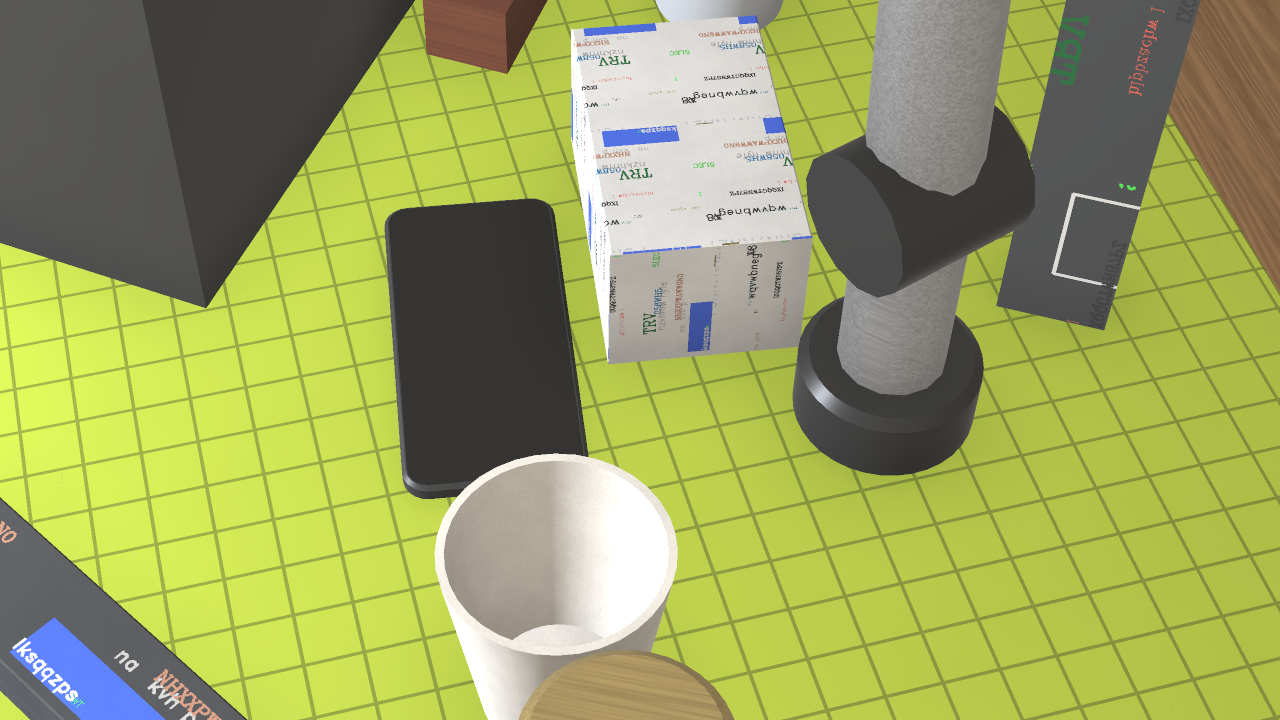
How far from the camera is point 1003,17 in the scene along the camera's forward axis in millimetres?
684

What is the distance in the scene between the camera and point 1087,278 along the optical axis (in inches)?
33.84

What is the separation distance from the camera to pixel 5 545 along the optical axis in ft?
2.502

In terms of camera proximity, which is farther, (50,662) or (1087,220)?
(1087,220)

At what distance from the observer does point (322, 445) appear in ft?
2.739

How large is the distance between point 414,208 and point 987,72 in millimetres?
296

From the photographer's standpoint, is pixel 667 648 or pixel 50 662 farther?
pixel 667 648

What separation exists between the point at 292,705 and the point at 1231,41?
1.440 m

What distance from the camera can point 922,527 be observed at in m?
0.816

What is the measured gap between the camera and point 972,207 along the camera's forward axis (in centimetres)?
73.5

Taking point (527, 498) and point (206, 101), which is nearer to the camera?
point (527, 498)

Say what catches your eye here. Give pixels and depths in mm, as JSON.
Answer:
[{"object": "phone", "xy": [479, 341], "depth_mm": 859}, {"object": "cup", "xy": [551, 571], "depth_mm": 761}]

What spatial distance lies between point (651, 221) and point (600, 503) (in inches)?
5.40

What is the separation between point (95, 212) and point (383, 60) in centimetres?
17.3

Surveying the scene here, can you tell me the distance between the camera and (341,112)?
3.123 feet

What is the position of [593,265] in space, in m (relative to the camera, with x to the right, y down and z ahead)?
(-0.019, -0.039, 0.889)

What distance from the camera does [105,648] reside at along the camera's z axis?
737mm

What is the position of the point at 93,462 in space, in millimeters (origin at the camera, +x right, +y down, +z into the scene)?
(-211, 40, 827)
